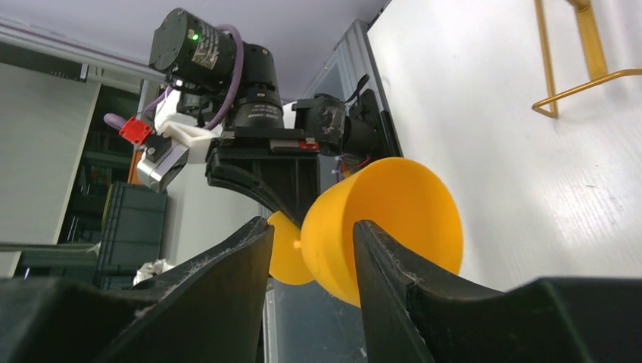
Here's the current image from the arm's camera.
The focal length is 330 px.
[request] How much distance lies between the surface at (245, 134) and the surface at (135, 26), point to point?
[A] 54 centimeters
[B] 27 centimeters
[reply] A
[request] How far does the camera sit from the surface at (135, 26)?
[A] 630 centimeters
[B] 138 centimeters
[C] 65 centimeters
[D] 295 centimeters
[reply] C
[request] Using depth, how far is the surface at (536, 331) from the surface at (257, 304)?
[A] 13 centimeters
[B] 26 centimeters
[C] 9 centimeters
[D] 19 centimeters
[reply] C
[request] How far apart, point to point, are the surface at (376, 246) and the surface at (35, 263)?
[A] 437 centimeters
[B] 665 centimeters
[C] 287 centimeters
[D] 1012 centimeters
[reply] C
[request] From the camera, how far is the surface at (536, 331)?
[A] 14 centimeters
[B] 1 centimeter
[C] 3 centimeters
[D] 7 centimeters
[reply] C
